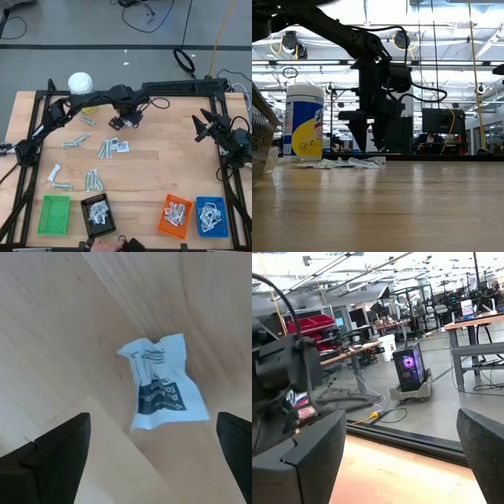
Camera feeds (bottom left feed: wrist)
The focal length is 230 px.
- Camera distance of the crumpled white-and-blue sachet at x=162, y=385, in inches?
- It's 4.8 inches away.
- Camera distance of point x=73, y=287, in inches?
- It's 4.7 inches away.
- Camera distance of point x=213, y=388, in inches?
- It's 4.9 inches away.
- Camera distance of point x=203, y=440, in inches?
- It's 5.5 inches away.
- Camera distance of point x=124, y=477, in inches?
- It's 6.4 inches away.
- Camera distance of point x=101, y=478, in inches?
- It's 6.6 inches away.
